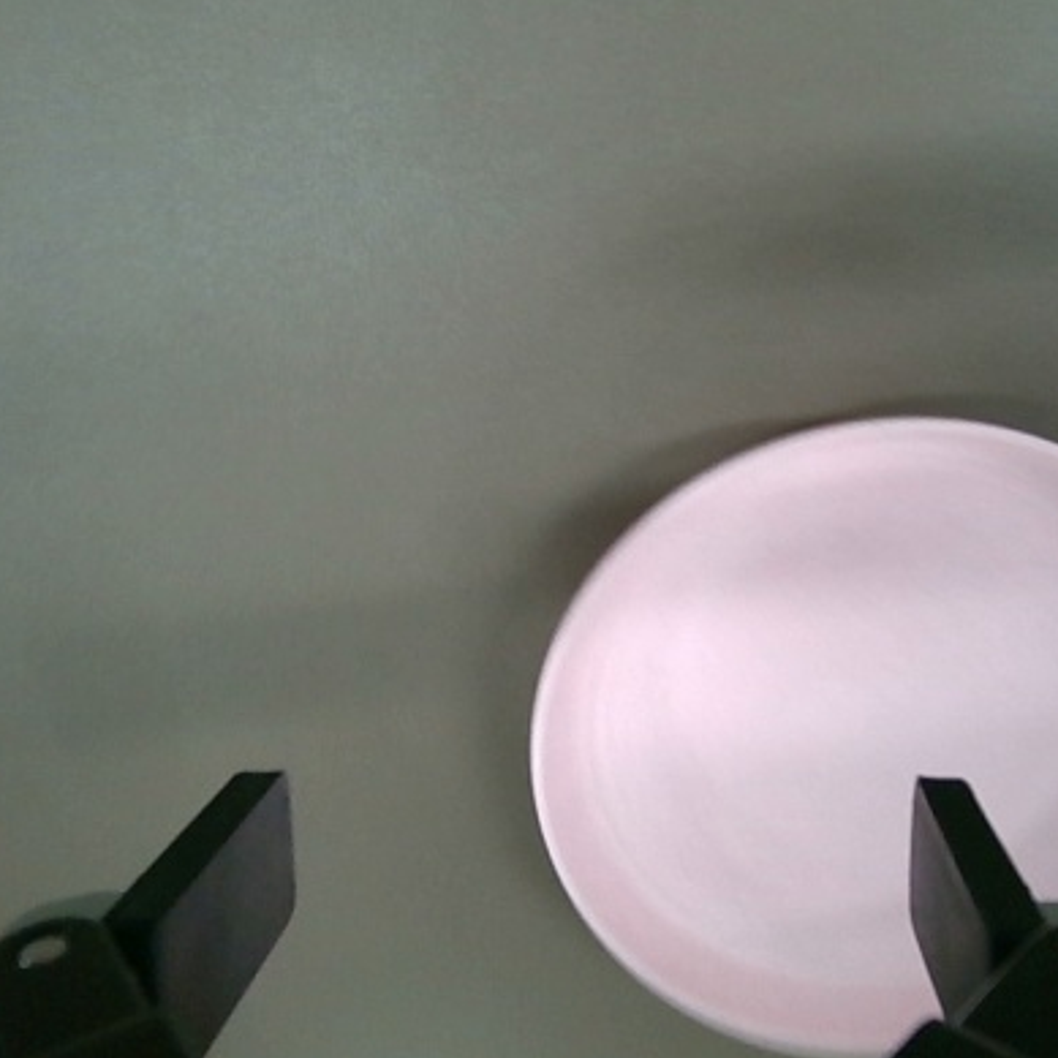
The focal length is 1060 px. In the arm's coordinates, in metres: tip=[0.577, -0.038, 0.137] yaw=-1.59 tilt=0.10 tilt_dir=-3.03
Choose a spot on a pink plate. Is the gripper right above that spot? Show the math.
Pink plate: at (871, 605)
Going straight down, the gripper lands at: (622, 578)
Gap right in the image: about 0.071 m
Gap up in the image: about -0.014 m
Image right, in the arm's axes = (cos(yaw), sin(yaw)) = (cos(-1.59), sin(-1.59)) = (-0.019, -1.000)
Image up, in the arm's axes = (-sin(yaw), cos(yaw)) = (1.000, -0.019)
Move = gap right * image right + gap up * image up = 0.071 * (-0.019, -1.000) + (-0.014) * (1.000, -0.019) = (-0.015, -0.071) m
Target = tip + move = (0.577, -0.038) + (-0.015, -0.071) = (0.562, -0.109) m
Length of the move = sqrt((-0.015)^2 + (-0.071)^2) = 0.073 m
Lined up (within 0.02 m)? 0.073 >= 0.02, so no
